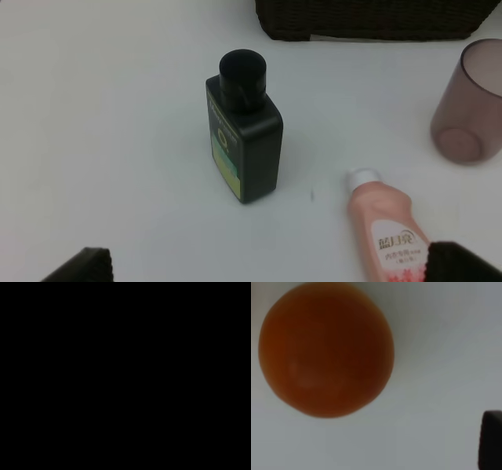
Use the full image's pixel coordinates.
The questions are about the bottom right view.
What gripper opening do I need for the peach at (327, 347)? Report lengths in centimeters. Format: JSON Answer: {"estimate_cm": 6.7}
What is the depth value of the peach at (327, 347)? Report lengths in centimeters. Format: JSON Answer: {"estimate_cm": 16.3}
